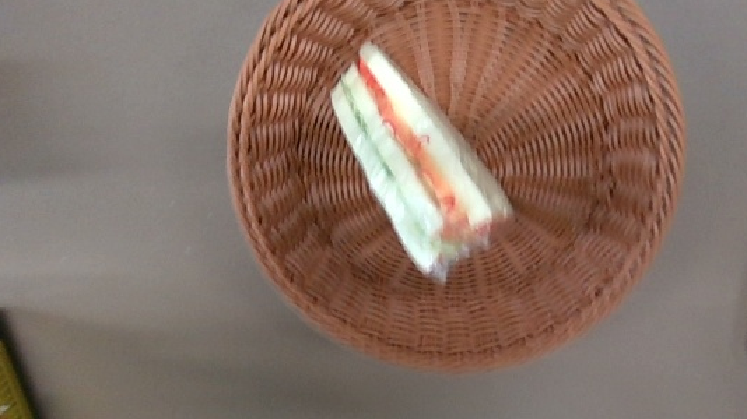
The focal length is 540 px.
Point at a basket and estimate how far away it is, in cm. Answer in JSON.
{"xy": [599, 264], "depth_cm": 39.3}
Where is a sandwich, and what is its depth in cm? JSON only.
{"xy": [416, 157], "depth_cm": 30.3}
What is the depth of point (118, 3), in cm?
35.9
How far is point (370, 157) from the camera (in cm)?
32.2
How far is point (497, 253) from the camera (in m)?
0.417
